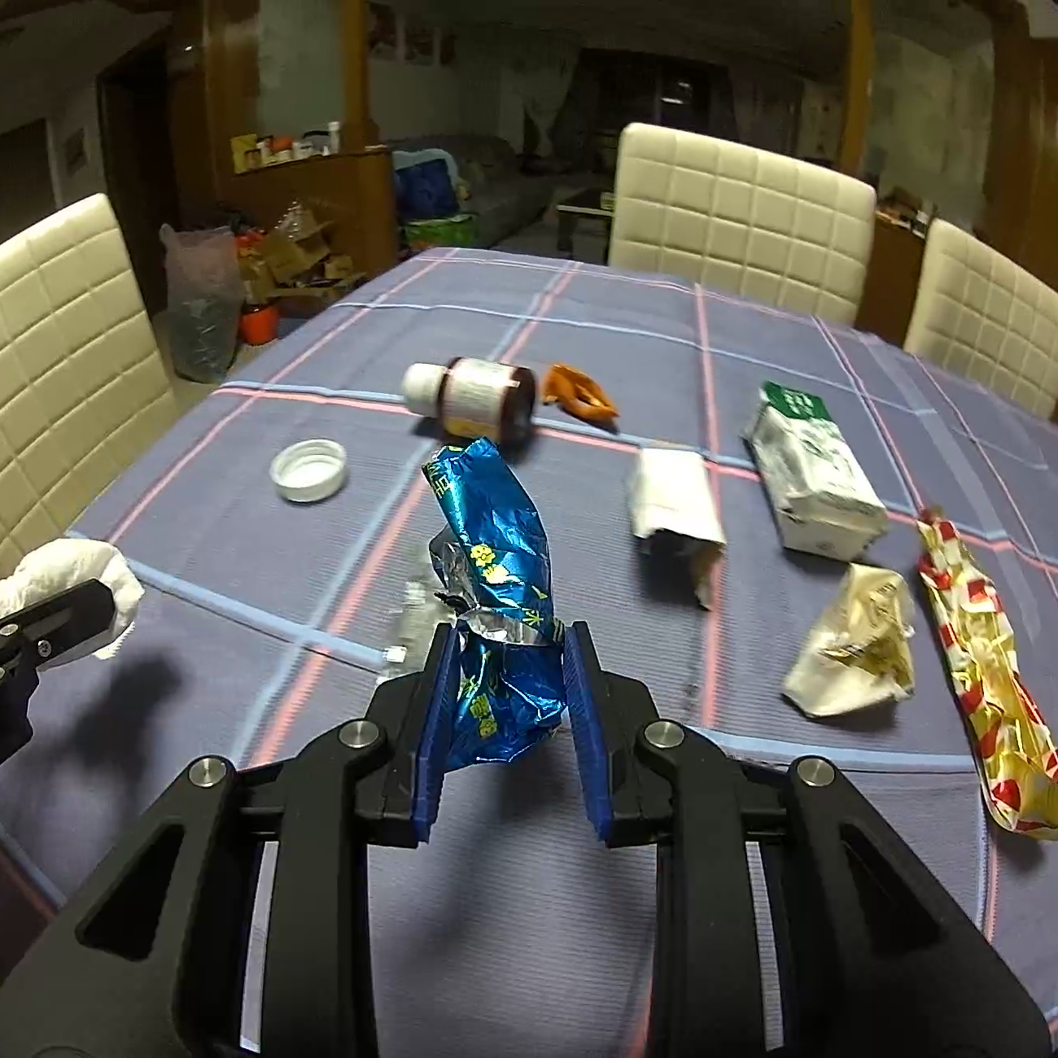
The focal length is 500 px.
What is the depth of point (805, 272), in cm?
58.5
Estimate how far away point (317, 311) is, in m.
2.091
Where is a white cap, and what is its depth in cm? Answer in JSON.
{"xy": [424, 380], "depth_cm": 26.7}
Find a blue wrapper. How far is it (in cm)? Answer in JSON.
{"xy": [492, 556], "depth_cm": 12.5}
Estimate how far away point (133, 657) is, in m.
0.173
